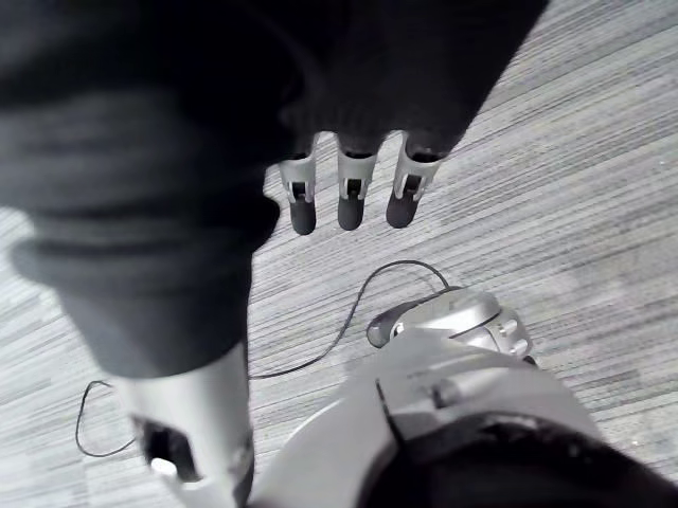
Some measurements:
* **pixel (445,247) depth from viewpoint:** 577mm
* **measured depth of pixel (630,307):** 487mm
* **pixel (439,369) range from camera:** 134mm
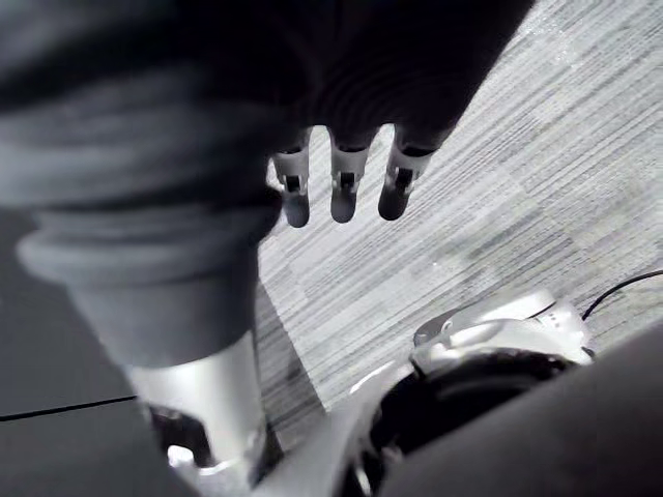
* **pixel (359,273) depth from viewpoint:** 637mm
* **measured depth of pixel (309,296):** 679mm
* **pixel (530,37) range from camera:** 569mm
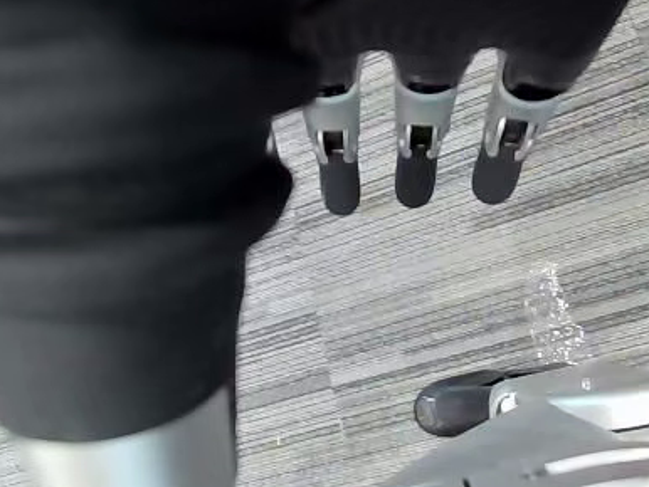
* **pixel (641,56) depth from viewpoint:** 526mm
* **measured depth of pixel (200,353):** 67mm
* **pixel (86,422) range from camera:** 65mm
